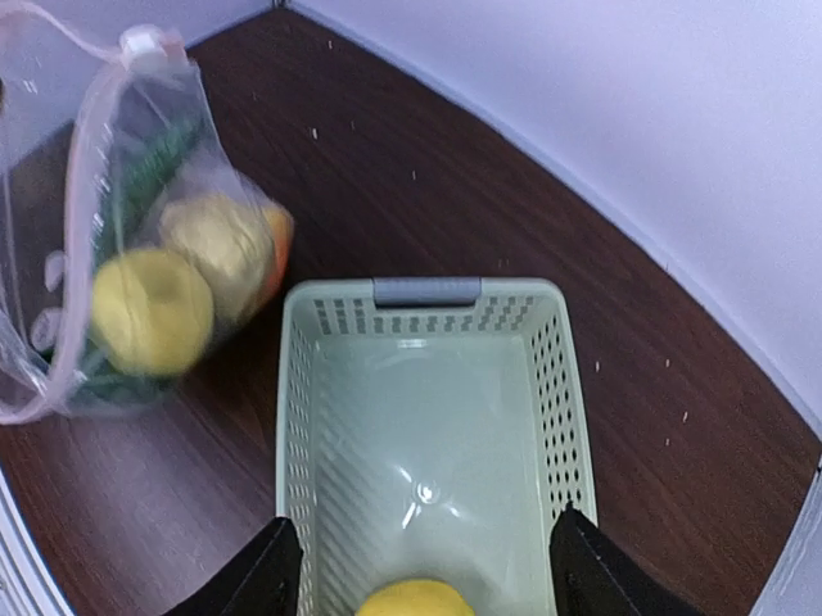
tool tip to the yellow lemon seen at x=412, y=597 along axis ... 9.0 cm.
